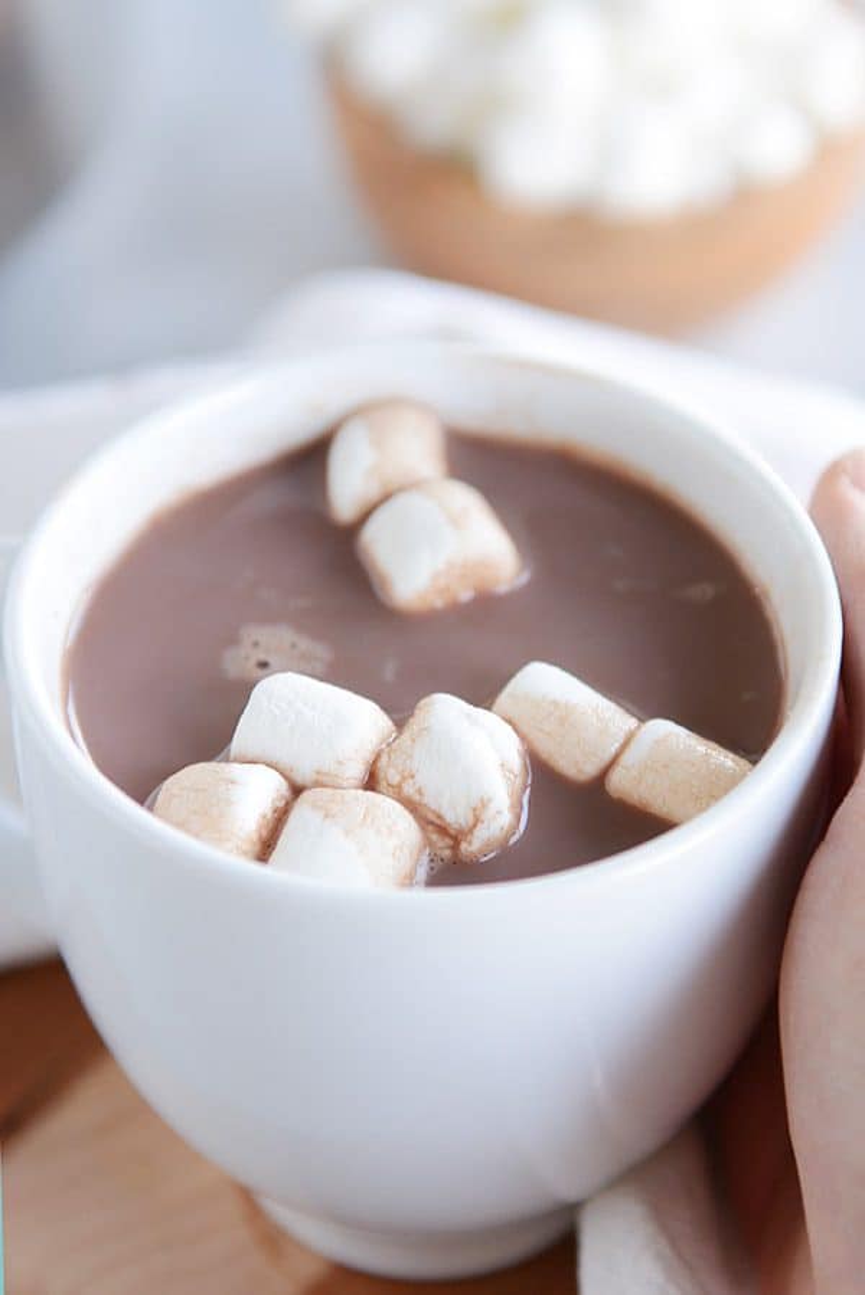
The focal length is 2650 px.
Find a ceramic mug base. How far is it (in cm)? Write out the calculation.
Location: (421, 1246)
Opposite edges: (268, 1217), (562, 1235)
Size in pixels = √((562 − 268)² + (1235 − 1217)²) = 295 px
True size ≈ 3.4 cm
Depth = focal length × true size ÷ size in pixels = 2650 × 3.4 ÷ 295 = 30.5 cm
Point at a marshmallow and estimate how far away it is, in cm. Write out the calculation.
Location: (457, 777)
Opposite edges: (418, 703), (498, 849)
Size in pixels = √((498 − 418)² + (849 − 703)²) = 166 px
True size ≈ 1.7 cm
Depth = focal length × true size ÷ size in pixels = 2650 × 1.7 ÷ 166 = 27.1 cm
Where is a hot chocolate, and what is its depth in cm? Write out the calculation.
Location: (339, 631)
Opposite edges: (80, 625), (772, 631)
Size in pixels = √((772 − 80)² + (631 − 625)²) = 692 px
True size ≈ 7.8 cm
Depth = focal length × true size ÷ size in pixels = 2650 × 7.8 ÷ 692 = 29.9 cm
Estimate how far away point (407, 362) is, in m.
0.32
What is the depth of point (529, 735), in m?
0.28
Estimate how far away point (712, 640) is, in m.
0.30
